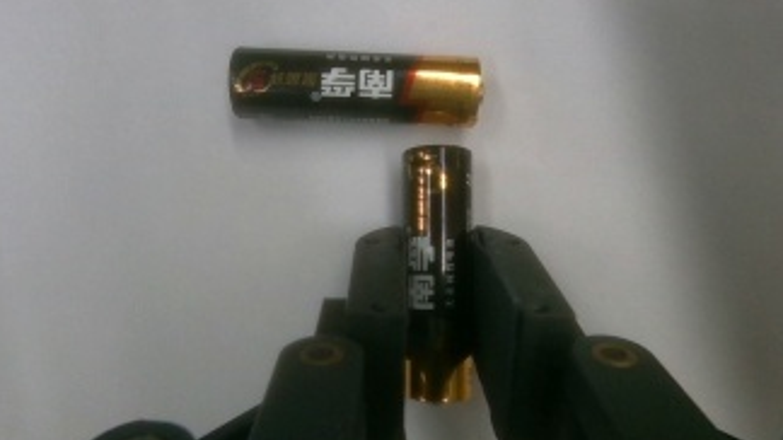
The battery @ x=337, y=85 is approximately 1.2 cm in width.
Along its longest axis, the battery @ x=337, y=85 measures 4.8 cm.
